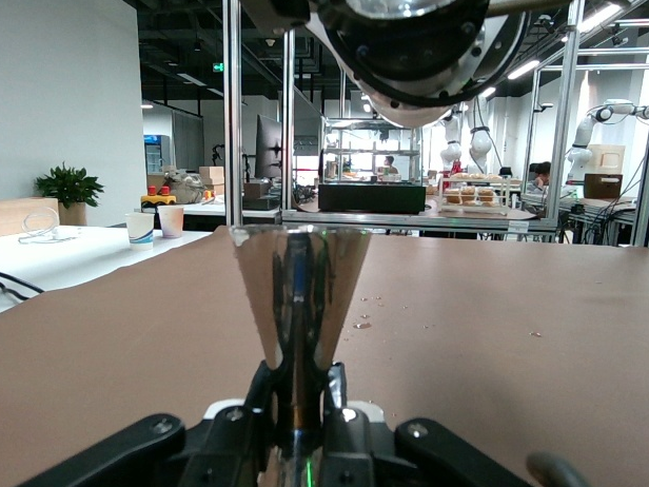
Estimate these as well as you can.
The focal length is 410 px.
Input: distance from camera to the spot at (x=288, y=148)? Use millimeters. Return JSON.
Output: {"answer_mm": 1800}
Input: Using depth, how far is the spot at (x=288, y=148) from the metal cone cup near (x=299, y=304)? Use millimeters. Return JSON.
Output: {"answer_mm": 1750}
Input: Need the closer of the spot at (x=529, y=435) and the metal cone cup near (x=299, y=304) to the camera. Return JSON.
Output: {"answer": "metal cone cup near (x=299, y=304)"}
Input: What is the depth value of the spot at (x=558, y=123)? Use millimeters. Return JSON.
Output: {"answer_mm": 1652}
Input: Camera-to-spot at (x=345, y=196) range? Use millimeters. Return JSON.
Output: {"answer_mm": 1823}
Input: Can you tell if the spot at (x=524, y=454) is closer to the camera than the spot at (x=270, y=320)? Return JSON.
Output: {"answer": false}
